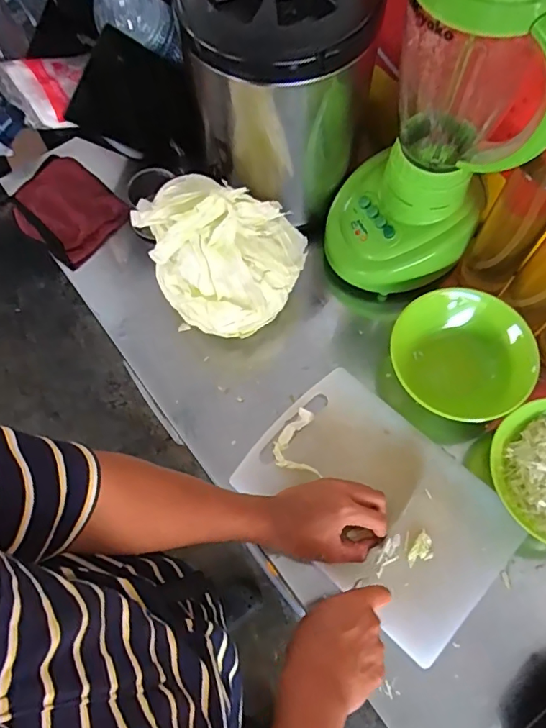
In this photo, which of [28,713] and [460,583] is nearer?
[28,713]

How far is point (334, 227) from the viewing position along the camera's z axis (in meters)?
0.703

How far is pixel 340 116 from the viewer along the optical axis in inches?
24.65

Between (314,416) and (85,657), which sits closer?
(85,657)

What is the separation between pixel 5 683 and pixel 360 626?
33.2cm

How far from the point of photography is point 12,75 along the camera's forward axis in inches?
24.77

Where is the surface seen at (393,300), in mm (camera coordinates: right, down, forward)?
(169, -87, 712)

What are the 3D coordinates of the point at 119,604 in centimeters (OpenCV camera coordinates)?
(-10.5, 16.7, 33.4)

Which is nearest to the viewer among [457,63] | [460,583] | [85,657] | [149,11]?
[85,657]

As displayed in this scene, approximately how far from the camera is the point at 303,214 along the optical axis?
2.359 ft

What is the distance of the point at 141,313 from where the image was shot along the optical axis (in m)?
0.691

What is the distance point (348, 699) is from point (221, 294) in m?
0.430

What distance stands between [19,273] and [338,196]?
1.214m

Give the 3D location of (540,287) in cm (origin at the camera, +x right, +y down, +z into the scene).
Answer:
(31.2, -8.7, 58.9)

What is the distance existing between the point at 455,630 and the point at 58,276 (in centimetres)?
146.8

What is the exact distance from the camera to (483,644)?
52.5cm

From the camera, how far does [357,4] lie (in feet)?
1.690

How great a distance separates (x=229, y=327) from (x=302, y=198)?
0.708ft

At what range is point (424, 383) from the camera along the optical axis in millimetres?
665

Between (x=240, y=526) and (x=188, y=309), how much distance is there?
0.278 meters

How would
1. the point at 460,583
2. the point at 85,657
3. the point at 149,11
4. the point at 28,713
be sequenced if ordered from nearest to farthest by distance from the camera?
1. the point at 28,713
2. the point at 85,657
3. the point at 460,583
4. the point at 149,11

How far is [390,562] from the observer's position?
0.556 metres

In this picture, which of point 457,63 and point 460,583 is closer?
point 457,63
